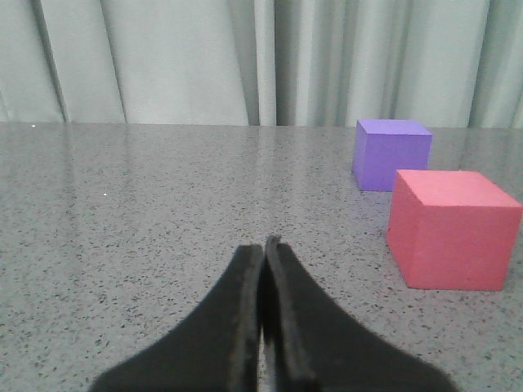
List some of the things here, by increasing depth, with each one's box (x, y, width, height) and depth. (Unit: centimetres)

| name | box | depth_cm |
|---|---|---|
| red block | [387, 170, 136, 121] | 23.9 |
| purple block | [352, 119, 80, 72] | 38.3 |
| white curtain | [0, 0, 523, 128] | 61.7 |

